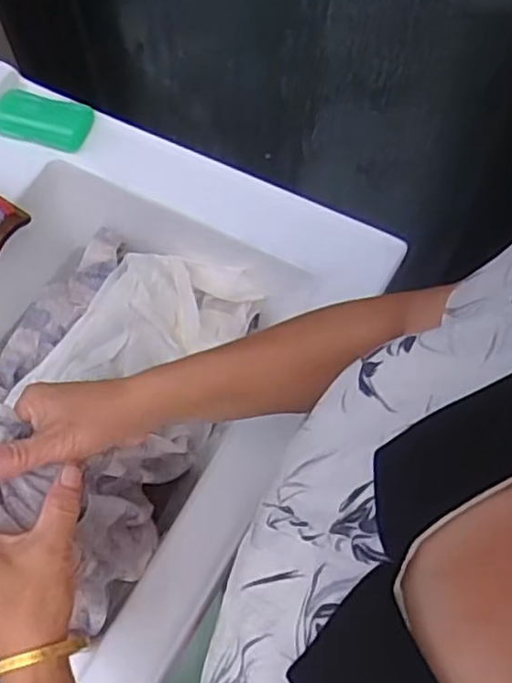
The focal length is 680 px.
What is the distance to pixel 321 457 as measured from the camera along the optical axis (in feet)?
1.116

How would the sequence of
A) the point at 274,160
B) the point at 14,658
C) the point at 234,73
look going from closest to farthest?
the point at 14,658 < the point at 234,73 < the point at 274,160

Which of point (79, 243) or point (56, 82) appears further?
point (56, 82)

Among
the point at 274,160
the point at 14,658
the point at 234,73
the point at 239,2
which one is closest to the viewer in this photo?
the point at 14,658

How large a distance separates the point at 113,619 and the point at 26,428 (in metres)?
0.203

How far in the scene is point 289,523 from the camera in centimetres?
32.2

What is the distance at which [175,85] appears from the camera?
0.857 metres

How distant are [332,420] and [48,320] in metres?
0.479

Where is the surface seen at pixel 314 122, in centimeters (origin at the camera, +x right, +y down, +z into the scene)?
(6.5, -25.2, 79.1)

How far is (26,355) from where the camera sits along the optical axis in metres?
0.738

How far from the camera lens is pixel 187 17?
0.741m

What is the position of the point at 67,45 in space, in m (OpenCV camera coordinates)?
(-0.246, -0.385, 0.865)

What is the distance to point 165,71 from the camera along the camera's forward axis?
843mm

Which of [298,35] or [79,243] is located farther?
[79,243]

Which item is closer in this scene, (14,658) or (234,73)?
(14,658)

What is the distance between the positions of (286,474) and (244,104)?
59.8 cm

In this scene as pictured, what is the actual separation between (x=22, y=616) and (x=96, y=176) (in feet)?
1.540

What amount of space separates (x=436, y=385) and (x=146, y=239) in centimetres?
49.9

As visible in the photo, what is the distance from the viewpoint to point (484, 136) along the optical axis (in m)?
0.855

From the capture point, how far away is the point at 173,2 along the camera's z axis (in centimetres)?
72.8

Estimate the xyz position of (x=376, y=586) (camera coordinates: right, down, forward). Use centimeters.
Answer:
(4.3, 8.9, 25.0)

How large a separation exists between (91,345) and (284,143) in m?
0.353

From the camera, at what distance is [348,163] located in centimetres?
83.0
